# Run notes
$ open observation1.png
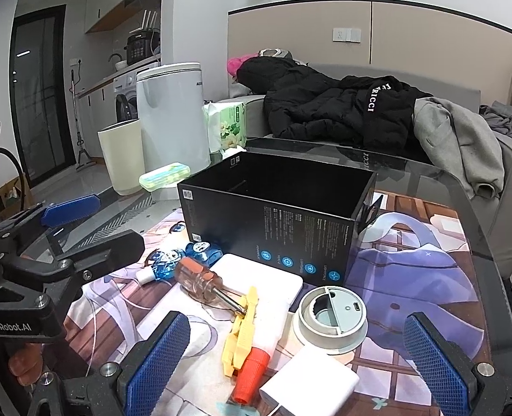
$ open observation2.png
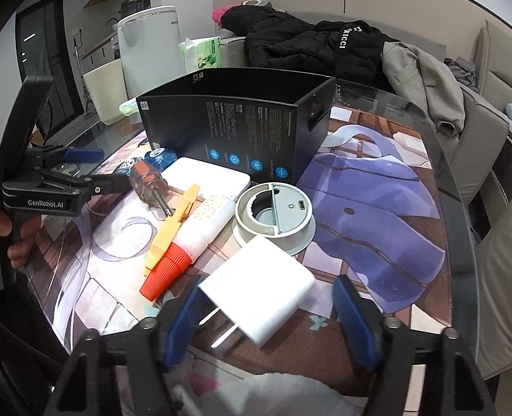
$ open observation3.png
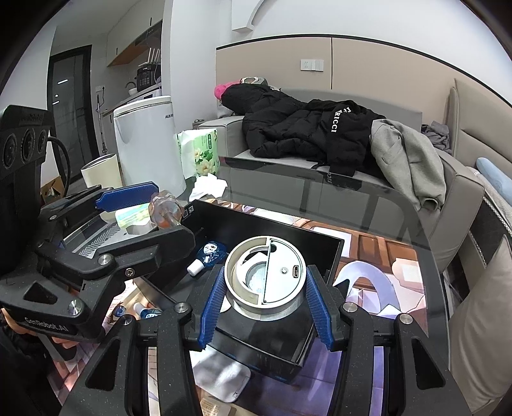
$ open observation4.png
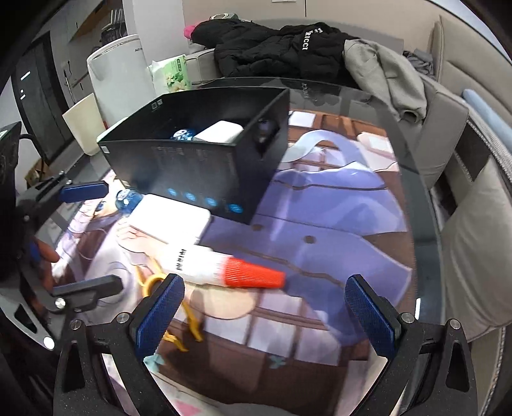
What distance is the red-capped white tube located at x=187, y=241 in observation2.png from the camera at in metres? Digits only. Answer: 0.13
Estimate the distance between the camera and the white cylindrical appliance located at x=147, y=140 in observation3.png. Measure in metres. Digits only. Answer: 0.30
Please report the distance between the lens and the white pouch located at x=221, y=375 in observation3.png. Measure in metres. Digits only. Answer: 0.13
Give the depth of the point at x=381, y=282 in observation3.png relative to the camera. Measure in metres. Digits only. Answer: 0.21
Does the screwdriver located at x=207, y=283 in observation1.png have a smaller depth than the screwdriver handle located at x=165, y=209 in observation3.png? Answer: No.
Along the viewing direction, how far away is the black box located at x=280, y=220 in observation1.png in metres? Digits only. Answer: 0.21
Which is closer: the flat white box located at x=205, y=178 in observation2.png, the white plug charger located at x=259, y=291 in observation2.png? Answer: white plug charger
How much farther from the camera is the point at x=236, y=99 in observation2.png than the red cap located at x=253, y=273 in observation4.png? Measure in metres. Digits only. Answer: 0.03
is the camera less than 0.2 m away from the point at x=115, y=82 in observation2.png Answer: No.
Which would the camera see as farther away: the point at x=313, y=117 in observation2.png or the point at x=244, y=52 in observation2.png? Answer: point at x=244, y=52 in observation2.png
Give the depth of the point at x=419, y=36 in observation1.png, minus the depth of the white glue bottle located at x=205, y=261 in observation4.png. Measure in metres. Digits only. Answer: 0.89
